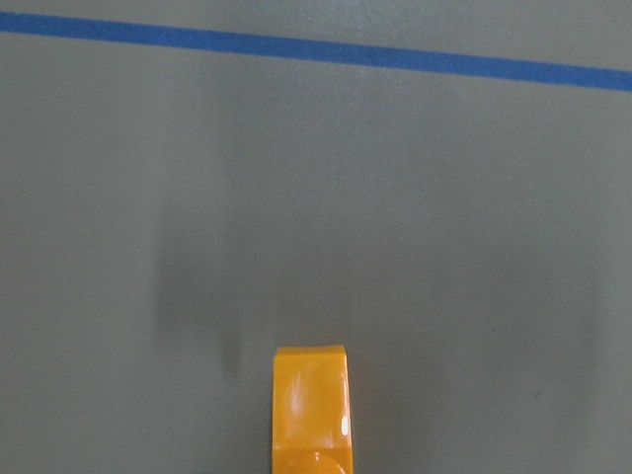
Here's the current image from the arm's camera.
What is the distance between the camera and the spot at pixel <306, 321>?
0.21 m
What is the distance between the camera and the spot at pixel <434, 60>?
0.22 m
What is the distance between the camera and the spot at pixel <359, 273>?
0.22 m
